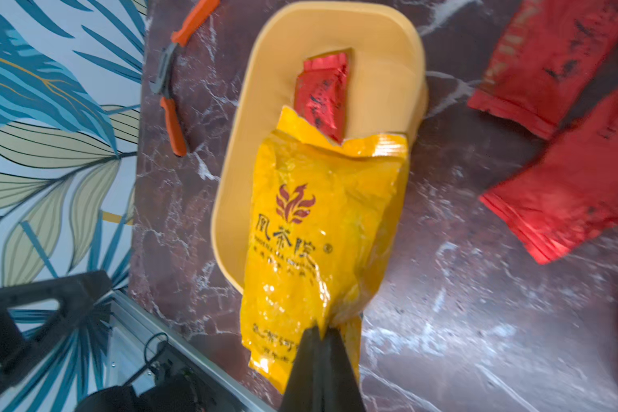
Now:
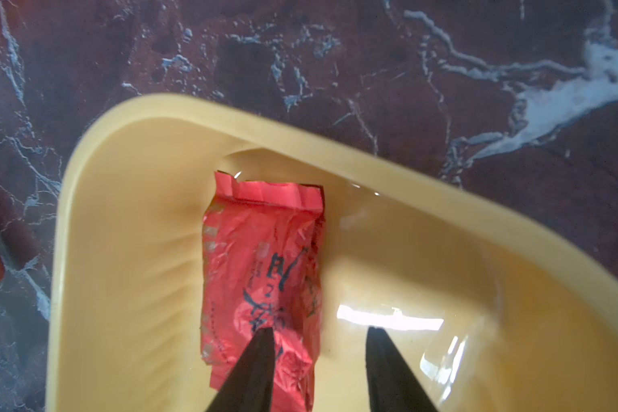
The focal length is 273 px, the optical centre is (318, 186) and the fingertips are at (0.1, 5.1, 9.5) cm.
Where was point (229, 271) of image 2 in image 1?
[305, 92]
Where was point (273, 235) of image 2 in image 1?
[324, 76]
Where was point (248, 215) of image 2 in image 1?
[314, 73]
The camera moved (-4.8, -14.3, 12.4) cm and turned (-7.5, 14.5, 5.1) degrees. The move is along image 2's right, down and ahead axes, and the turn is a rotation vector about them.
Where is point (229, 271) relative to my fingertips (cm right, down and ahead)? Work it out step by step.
In image 1: (305, 92)
Lens distortion: small, but non-square pixels can throw off triangulation
Depth: about 11.0 cm
Right of the camera: about -3.6 cm
Down from the camera: about 3.2 cm
Offset = (right, down, depth) - fingertips = (-3.6, 3.2, 11.0) - (0.1, 5.1, 9.5) = (-3.7, -1.9, 1.5) cm
Between the fingers? no
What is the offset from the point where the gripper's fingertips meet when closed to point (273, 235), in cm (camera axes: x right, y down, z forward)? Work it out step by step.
In image 1: (324, 76)
Lens distortion: small, but non-square pixels can throw off triangulation
Depth: about 10.8 cm
Right of the camera = (x - centre x) * depth / focal length = (273 - 318) * 10.8 / 273 = -1.8 cm
Down from the camera = (y - centre y) * depth / focal length = (235 - 186) * 10.8 / 273 = 1.9 cm
Offset = (right, down, depth) - fingertips = (-1.8, 1.9, 10.8) - (0.1, 5.1, 9.5) = (-1.9, -3.2, 1.3) cm
Between the fingers? no
